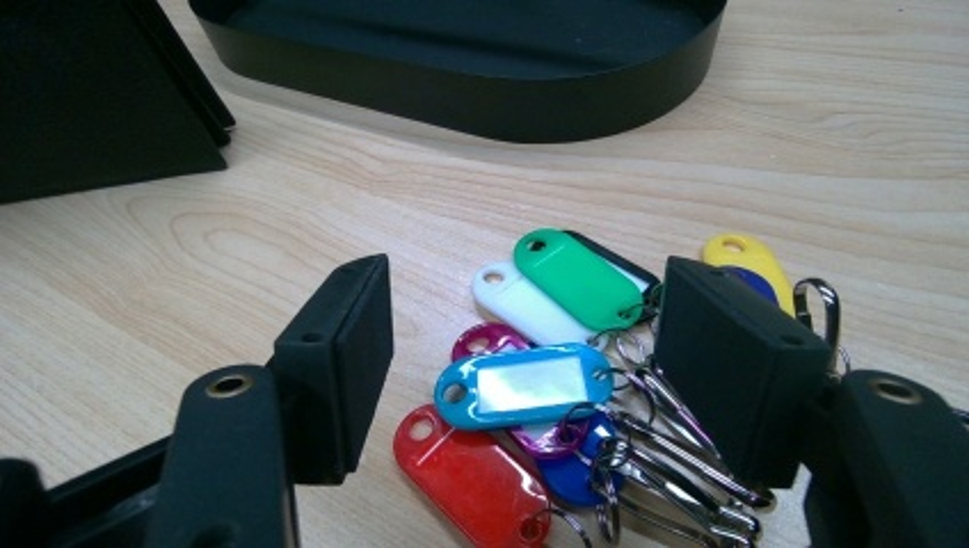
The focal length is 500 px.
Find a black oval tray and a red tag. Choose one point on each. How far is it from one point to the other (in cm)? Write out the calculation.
Black oval tray: at (364, 60), depth: about 21.4 cm
Red tag: at (478, 485), depth: about 12.2 cm
Offset in the image plane: about 15.3 cm
Depth offset = 21.4 - 12.2 = 9.2 cm
Distance = sqrt(offset in the image plane^2 + depth offset^2) = sqrt(15.3^2 + 9.2^2) = 17.9 cm
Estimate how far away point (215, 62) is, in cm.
28.6
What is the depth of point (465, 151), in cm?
20.9
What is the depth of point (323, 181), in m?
0.209
